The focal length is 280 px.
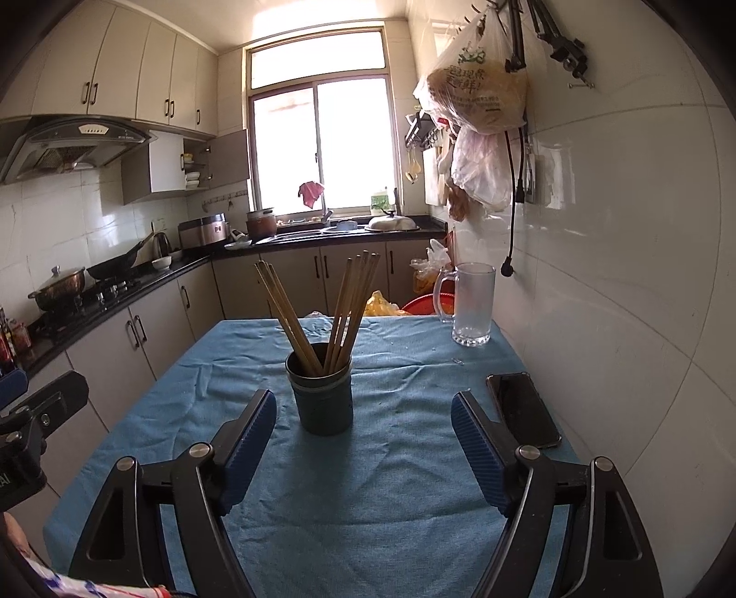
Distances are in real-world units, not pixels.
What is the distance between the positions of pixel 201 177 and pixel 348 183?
1245mm

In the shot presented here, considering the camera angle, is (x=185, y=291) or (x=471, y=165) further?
(x=185, y=291)

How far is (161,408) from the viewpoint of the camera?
0.388 meters

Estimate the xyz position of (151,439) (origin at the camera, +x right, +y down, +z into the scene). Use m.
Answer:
(-0.331, 0.189, 0.319)

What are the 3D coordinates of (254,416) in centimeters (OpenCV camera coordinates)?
(-4.1, 3.7, 9.6)

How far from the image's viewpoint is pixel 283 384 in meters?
0.461

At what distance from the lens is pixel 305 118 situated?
1.790m

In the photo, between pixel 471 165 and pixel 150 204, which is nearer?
pixel 471 165

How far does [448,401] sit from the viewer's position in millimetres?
397

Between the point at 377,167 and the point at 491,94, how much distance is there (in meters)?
1.670

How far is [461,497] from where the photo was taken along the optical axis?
0.814ft

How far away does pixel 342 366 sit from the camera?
0.347 m

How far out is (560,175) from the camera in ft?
1.336

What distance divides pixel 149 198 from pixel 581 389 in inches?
91.86

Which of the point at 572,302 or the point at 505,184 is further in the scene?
the point at 505,184

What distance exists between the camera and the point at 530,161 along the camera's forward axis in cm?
49.8

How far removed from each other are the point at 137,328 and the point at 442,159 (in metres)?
1.461

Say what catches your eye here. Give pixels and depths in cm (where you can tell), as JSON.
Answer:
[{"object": "black phone", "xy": [522, 410], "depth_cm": 34.6}, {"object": "desk", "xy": [377, 497], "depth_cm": 26.3}, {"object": "cup", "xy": [322, 396], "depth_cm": 32.2}, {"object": "clear glass mug", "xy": [472, 304]}, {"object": "chopsticks", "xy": [341, 308], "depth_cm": 36.9}, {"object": "plastic bag", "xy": [479, 92], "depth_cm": 42.4}]
